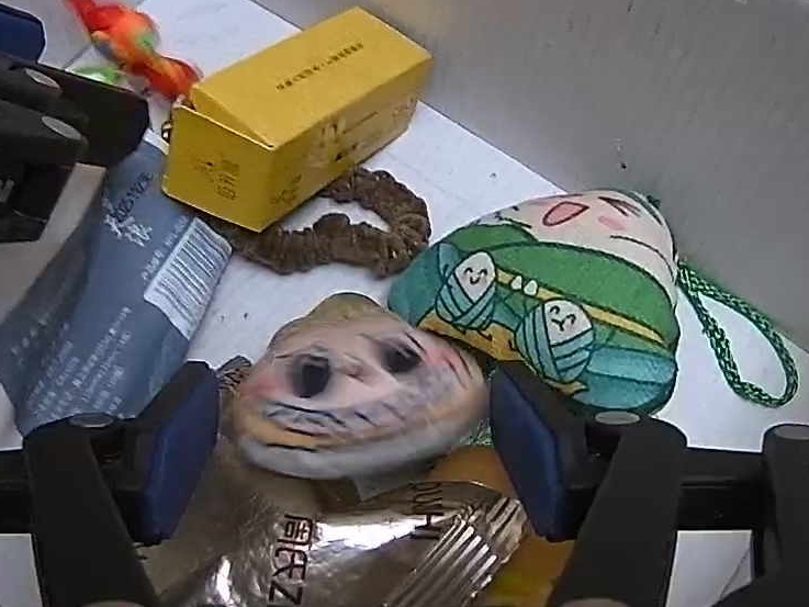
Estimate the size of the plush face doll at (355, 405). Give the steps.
Actual span ≈ 4.3 cm
Endpoints: (262, 356), (445, 454)
Apparent span = √((445 − 262)² + (454 − 356)²) = 208 px
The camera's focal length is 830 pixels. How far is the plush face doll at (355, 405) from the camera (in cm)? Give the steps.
Depth = focal length × actual span / apparent span = 830 × 4.3 / 208 = 17.2 cm
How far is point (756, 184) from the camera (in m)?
0.194
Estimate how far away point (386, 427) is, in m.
0.157
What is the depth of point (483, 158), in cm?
25.6
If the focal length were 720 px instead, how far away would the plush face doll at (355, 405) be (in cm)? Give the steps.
Depth = focal length × actual span / apparent span = 720 × 4.3 / 208 = 14.9 cm
